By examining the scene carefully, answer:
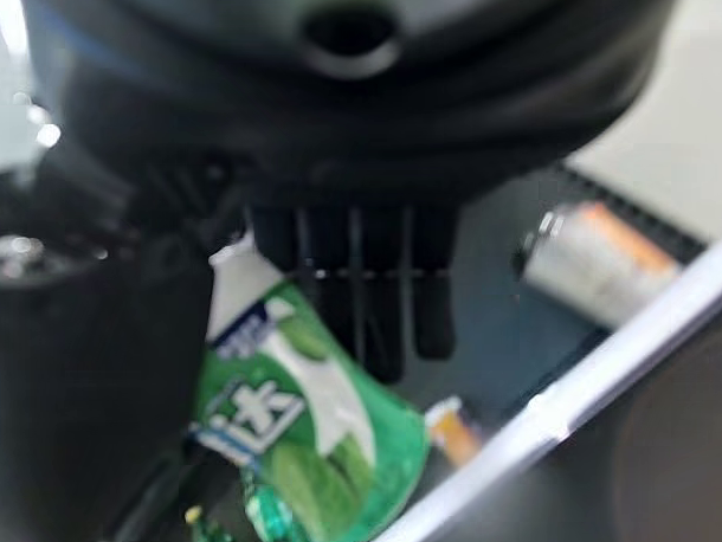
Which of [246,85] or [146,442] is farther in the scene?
[146,442]

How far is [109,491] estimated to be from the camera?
70 millimetres

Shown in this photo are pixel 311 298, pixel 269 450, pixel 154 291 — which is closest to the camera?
pixel 154 291

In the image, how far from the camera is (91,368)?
0.063m

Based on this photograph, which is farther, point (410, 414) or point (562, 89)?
point (410, 414)

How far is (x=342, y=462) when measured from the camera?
100 mm

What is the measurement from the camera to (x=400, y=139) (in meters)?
0.055

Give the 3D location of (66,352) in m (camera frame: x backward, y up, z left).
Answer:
(-0.060, -0.014, 0.049)

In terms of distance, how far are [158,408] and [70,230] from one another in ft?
0.124

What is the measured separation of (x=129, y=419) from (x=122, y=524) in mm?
26

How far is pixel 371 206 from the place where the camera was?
88mm

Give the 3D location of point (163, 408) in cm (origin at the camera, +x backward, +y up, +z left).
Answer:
(-7.4, -2.9, 4.1)

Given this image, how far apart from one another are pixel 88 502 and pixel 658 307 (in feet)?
1.014

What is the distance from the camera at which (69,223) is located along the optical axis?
64 mm

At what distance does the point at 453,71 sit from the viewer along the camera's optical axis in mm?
48

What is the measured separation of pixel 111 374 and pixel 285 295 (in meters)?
0.038

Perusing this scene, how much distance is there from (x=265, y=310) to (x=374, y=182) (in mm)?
42

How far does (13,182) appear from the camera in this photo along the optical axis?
62 millimetres

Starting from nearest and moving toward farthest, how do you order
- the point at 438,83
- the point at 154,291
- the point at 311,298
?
the point at 438,83 < the point at 154,291 < the point at 311,298

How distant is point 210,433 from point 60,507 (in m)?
0.029

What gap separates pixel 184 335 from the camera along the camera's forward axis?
0.245 ft

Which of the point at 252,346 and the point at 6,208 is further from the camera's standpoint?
the point at 252,346

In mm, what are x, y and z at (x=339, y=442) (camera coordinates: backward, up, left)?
(-98, -48, 6)
